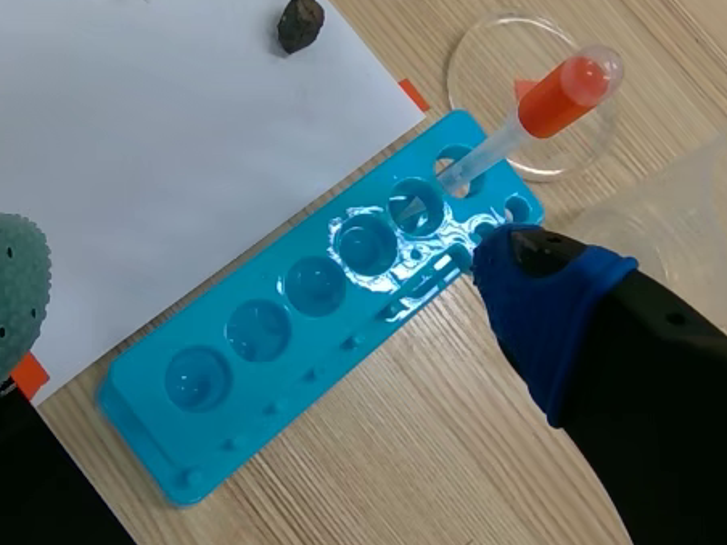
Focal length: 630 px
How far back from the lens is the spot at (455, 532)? 275 mm
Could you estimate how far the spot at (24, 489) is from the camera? 245 mm
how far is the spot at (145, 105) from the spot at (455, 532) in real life 227 mm
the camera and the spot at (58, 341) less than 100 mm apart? no
